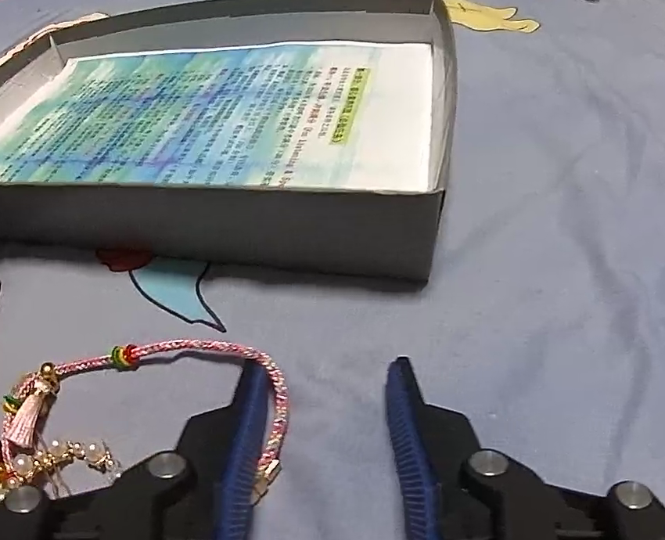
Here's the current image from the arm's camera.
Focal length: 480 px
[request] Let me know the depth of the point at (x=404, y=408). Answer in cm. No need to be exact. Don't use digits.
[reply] Ten centimetres
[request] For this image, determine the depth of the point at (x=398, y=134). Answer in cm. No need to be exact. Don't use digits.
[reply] Twenty centimetres
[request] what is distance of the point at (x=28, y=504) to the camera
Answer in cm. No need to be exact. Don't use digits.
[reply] Six centimetres
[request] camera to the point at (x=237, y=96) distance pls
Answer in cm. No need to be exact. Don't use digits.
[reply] Twenty-four centimetres
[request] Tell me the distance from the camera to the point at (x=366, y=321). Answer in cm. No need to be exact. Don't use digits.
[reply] Fourteen centimetres
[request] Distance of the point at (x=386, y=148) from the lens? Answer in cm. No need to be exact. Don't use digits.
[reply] Twenty centimetres
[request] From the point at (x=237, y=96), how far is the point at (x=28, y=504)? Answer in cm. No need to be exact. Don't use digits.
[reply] Twenty-two centimetres
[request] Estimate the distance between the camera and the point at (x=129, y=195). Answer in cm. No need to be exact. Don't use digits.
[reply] Fourteen centimetres
